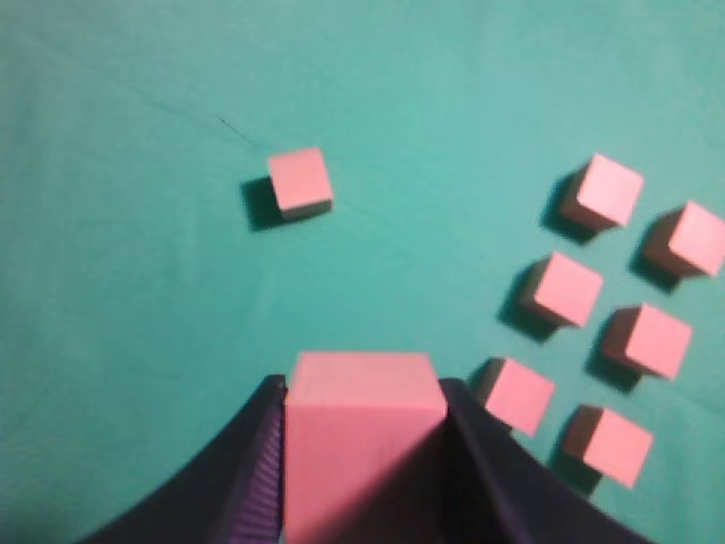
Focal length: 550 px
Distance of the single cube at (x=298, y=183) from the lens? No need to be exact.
Roughly 0.31 meters.
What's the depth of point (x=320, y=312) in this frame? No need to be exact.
Roughly 0.32 meters.
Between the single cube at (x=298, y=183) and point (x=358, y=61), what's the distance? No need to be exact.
Roughly 0.09 meters.
